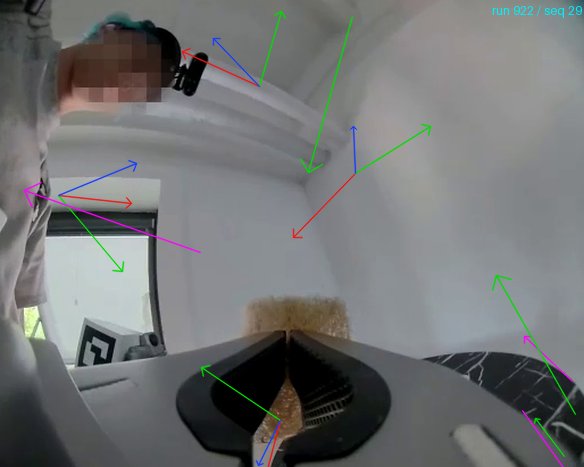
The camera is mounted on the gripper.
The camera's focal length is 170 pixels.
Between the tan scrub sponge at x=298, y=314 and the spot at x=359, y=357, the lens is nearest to the spot at x=359, y=357.
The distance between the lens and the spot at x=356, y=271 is 108 cm.
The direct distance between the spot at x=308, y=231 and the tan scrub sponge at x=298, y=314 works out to 113 cm.
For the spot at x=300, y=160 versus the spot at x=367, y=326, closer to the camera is the spot at x=367, y=326.
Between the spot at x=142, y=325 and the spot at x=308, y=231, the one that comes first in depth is the spot at x=142, y=325.
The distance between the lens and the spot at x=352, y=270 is 110 cm.
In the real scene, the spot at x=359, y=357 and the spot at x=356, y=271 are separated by 111 cm, point to point.
